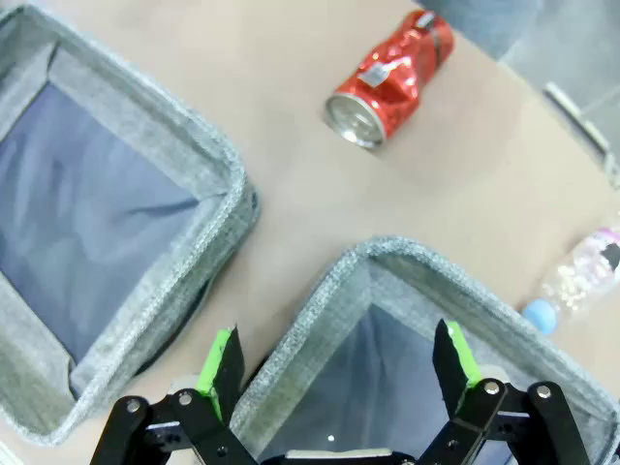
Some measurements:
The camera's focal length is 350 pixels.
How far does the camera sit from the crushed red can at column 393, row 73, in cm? It's 23 centimetres away.
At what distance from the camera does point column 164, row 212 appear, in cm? That's 24 centimetres.
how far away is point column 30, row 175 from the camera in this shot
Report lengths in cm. I'd say 23 centimetres.
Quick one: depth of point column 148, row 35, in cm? 26 centimetres.
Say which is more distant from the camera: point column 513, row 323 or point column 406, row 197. Point column 406, row 197, I'd say.
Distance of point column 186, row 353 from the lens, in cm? Roughly 24 centimetres.
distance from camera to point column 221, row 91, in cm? The camera is 26 centimetres from point column 221, row 91.
